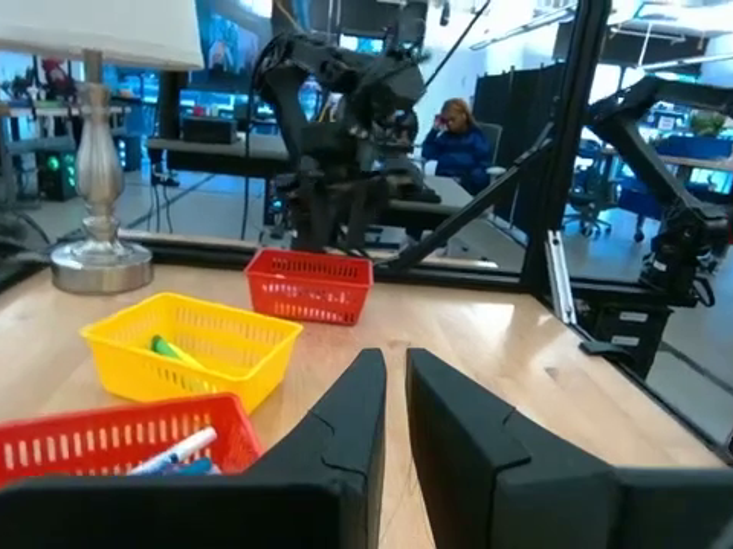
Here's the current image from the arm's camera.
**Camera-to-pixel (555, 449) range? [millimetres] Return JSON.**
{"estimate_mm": 63}

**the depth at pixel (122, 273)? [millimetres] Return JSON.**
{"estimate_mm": 623}

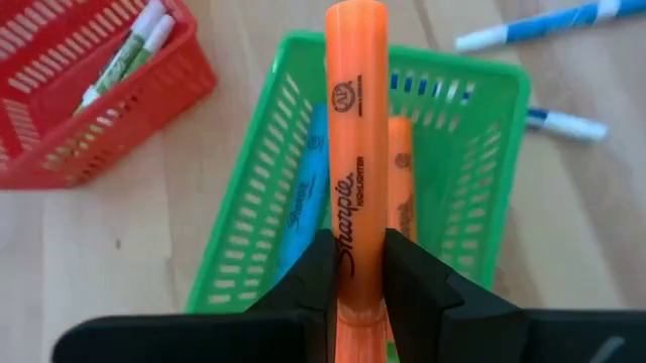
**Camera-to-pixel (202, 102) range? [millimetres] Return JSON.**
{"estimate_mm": 225}

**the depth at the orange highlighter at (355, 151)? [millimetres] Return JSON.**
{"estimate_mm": 85}

